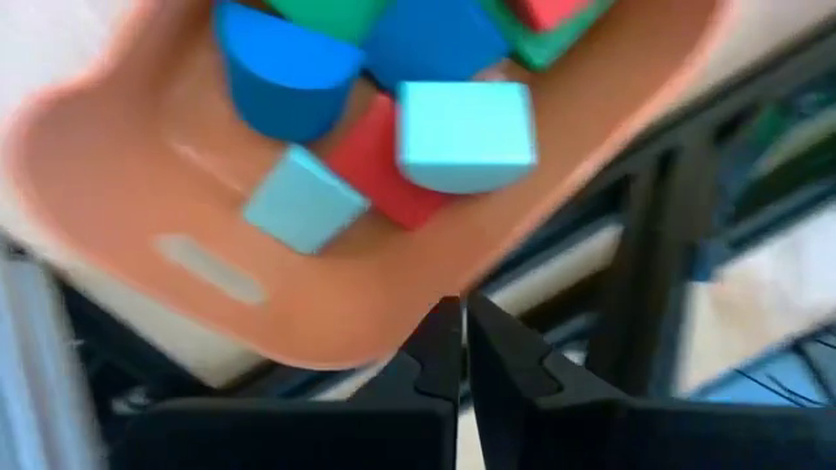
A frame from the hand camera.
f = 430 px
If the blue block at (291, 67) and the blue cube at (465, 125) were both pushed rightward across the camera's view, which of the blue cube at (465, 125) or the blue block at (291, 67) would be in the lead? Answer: The blue cube.
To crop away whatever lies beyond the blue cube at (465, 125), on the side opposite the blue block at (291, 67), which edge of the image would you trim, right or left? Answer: Right.
